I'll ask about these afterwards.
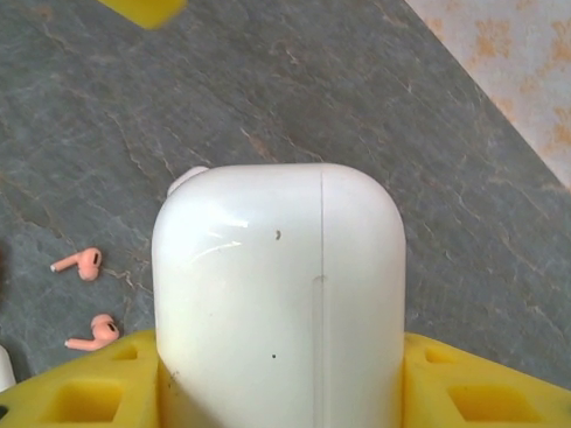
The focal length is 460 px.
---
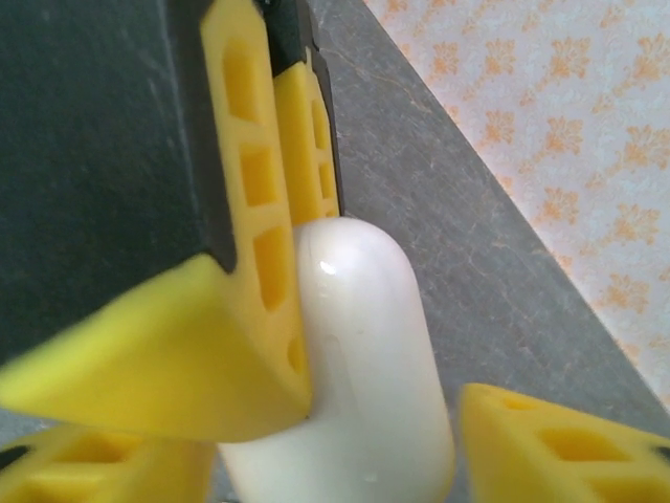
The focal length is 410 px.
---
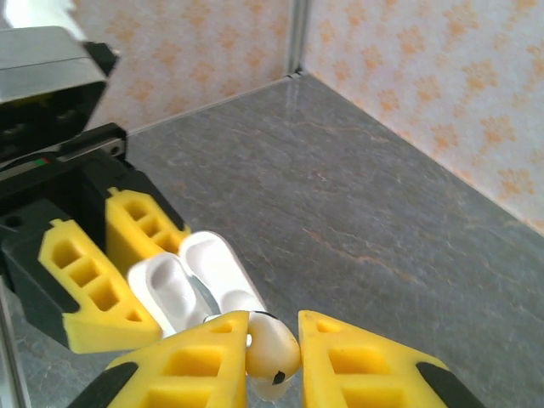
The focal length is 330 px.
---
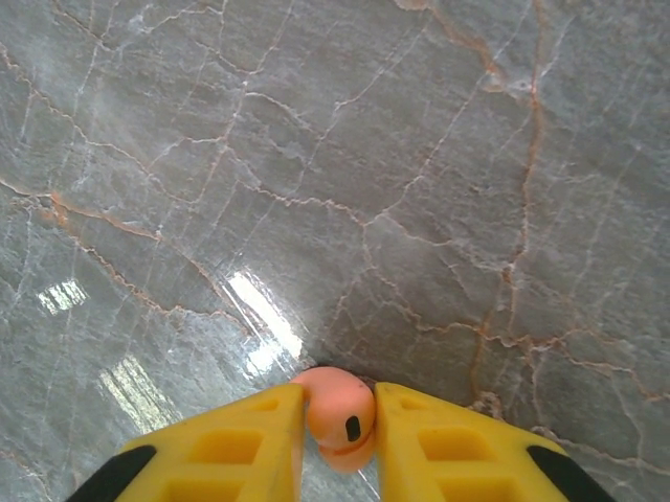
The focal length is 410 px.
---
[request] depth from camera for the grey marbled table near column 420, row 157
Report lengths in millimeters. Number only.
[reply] 87
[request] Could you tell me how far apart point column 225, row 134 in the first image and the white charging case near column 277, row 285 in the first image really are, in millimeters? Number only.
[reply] 353
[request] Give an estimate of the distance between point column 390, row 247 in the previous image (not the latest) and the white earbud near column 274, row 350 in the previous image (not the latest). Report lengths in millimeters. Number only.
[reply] 450
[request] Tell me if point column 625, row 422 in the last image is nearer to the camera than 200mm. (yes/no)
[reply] Yes
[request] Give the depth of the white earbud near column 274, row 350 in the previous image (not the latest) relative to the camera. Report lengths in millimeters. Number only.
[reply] 87
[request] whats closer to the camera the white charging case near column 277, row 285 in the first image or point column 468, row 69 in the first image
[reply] white charging case near column 277, row 285 in the first image
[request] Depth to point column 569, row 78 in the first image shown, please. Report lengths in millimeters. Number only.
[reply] 489
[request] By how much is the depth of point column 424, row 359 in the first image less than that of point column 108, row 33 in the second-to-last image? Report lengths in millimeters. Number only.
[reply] 500
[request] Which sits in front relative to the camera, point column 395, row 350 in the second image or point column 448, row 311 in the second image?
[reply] point column 395, row 350 in the second image
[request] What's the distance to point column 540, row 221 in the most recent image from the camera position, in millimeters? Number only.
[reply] 81
